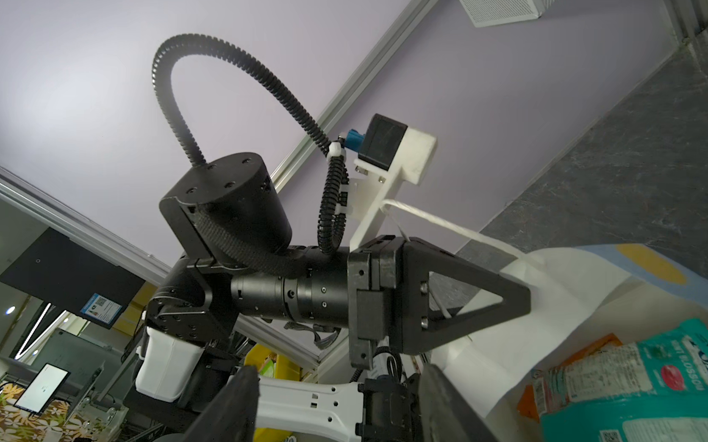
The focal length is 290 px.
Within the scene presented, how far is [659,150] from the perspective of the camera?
1.475 ft

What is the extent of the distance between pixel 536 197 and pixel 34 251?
1.033 m

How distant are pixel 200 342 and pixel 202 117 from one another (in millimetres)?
380

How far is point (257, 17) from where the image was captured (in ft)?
1.434

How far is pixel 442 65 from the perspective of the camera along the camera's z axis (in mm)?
502

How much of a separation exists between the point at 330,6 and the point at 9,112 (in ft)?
1.836

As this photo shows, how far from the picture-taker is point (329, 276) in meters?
0.184

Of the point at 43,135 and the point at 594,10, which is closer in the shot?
the point at 43,135

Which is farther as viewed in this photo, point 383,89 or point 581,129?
point 581,129

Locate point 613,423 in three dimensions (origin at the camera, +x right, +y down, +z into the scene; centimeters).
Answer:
(20.3, 14.9, 23.9)

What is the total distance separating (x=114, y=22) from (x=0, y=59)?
19.1 centimetres

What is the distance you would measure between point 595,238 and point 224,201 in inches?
20.24

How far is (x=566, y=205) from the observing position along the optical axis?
1.654 ft

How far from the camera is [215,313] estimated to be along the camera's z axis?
199mm

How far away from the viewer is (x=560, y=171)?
551mm

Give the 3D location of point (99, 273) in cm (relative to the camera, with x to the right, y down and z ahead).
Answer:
(-61.6, 11.8, 64.8)

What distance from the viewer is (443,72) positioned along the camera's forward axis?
50.6 cm

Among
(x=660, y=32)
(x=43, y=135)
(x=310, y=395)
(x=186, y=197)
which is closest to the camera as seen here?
(x=186, y=197)

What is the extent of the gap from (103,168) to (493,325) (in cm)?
65.4

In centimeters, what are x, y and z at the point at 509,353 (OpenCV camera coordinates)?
(9.5, 7.6, 18.3)

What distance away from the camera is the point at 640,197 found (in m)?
0.433

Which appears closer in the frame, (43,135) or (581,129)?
(43,135)

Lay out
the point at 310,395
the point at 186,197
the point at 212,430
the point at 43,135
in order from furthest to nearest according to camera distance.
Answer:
1. the point at 43,135
2. the point at 310,395
3. the point at 186,197
4. the point at 212,430
